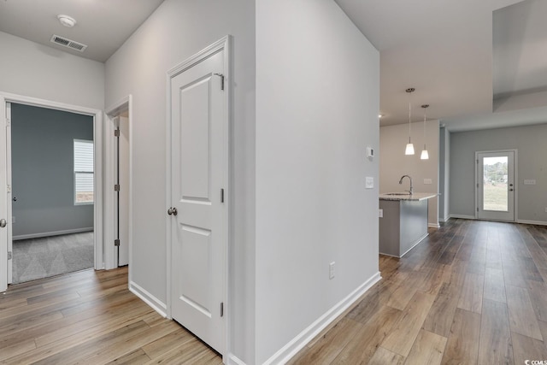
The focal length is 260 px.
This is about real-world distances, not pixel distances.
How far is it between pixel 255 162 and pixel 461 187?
890cm

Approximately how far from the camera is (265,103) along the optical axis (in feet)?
5.16

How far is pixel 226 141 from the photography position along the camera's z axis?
1.66 metres

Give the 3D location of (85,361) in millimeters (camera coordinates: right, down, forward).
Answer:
(-1256, 1196, 1722)

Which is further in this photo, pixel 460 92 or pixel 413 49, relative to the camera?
pixel 460 92

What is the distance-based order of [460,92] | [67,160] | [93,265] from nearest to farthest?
[93,265]
[460,92]
[67,160]

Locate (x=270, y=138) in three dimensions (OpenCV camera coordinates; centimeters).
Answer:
(-2, -27, 161)

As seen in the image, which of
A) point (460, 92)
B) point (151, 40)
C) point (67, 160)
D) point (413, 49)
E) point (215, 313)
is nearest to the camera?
point (215, 313)

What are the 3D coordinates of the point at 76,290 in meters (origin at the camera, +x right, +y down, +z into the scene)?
(-2.16, 1.18, 2.81)

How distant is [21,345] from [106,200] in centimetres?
178

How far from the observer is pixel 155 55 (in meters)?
2.43

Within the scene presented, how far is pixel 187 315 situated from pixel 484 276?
3466 mm

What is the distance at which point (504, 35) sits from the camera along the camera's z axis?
3.05 meters

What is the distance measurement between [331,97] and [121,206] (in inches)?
118

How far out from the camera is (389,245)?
161 inches

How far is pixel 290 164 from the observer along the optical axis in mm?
1772

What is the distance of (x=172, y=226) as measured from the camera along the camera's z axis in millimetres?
2180

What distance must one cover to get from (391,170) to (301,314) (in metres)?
6.06

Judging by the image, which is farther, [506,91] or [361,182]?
[506,91]

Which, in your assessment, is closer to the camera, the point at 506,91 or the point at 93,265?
the point at 93,265

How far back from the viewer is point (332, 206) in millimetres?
2219

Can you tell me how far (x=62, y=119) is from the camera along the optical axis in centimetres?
554

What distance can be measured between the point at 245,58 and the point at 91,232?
6.03 m
